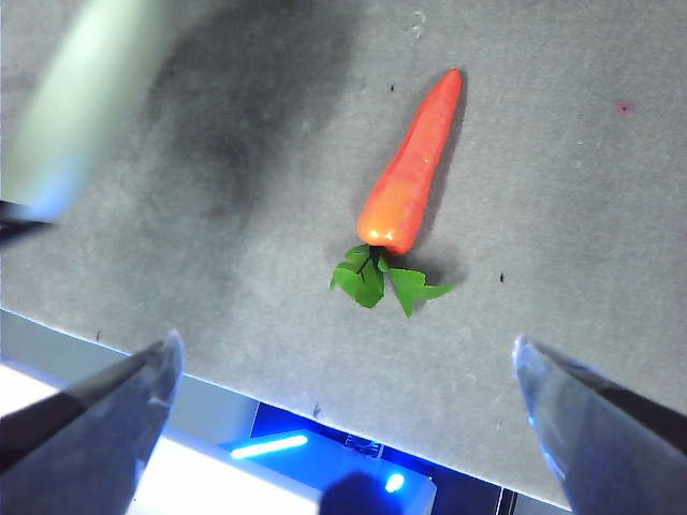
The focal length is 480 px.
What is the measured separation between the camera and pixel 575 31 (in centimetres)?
33.3

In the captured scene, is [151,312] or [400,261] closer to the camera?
[400,261]

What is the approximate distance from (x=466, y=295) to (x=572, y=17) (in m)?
0.205

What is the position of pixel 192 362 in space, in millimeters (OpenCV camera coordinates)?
(-131, 87, 400)

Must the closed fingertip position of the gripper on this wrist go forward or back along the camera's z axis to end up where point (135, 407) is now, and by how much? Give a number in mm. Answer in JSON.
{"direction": "back", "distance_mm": 30}

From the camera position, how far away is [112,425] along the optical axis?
0.313ft

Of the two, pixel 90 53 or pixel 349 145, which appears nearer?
pixel 349 145

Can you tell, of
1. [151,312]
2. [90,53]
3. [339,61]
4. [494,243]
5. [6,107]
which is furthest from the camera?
[6,107]

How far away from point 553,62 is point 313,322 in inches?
9.90

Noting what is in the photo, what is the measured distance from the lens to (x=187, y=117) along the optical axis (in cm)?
43.7

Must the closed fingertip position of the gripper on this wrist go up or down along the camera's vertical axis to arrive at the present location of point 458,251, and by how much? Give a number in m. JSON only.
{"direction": "up", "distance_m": 0.029}

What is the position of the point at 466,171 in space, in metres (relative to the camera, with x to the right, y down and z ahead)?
(0.082, -0.061, 0.345)

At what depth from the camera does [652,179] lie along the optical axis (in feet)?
0.998

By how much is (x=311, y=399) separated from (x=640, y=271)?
237 mm

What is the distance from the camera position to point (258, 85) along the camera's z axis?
416 millimetres

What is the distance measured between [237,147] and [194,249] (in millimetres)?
95

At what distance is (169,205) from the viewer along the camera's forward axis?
16.95 inches

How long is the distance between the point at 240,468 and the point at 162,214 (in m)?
0.225

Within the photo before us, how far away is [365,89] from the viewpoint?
0.382m

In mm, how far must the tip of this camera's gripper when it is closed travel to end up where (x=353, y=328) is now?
226

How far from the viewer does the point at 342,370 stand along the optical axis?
0.356 meters

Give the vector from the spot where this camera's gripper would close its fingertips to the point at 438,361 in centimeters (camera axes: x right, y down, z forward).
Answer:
(6.0, 4.7, 20.0)

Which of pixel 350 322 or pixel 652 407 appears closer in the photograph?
pixel 652 407

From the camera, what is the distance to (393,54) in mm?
378

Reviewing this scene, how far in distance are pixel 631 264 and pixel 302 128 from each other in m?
0.258

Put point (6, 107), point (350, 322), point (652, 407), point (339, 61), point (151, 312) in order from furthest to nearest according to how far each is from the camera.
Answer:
1. point (6, 107)
2. point (151, 312)
3. point (339, 61)
4. point (350, 322)
5. point (652, 407)

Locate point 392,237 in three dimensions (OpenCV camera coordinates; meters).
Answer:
(0.027, -0.012, 0.323)
